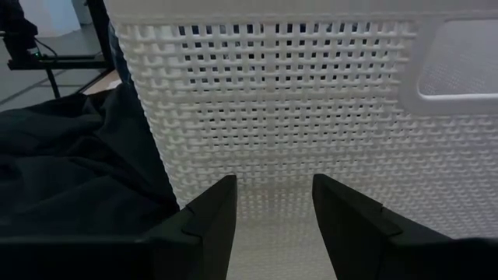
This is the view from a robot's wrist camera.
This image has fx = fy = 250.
Looking at the image, is the black garment at 85,186 situated on the gripper's left or right?
Answer:
Left.
Report the black garment at 85,186's offset above or below the gripper's aim line in the gripper's own frame. (in cm)
Answer:
4.2 cm down.
